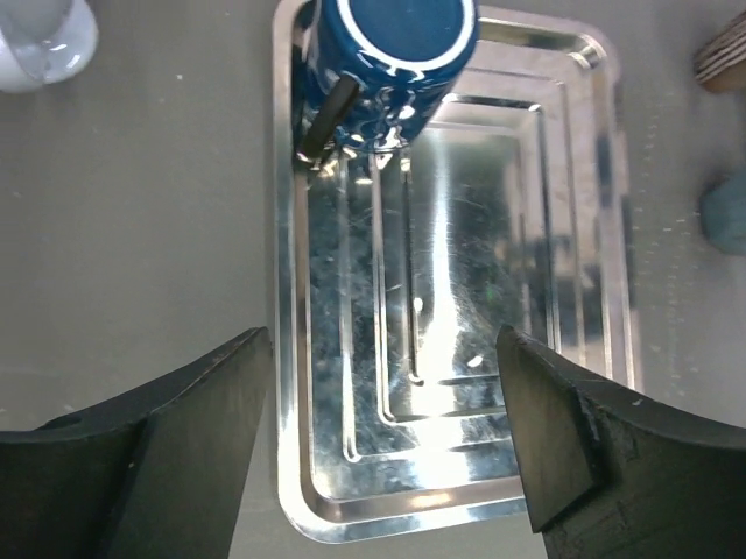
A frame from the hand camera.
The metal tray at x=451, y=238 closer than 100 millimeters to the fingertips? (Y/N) N
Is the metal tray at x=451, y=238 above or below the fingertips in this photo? In the photo, the metal tray at x=451, y=238 is above the fingertips.
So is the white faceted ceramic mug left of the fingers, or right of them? Looks like left.
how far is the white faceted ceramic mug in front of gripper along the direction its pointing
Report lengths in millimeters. The white faceted ceramic mug: 156 millimeters.
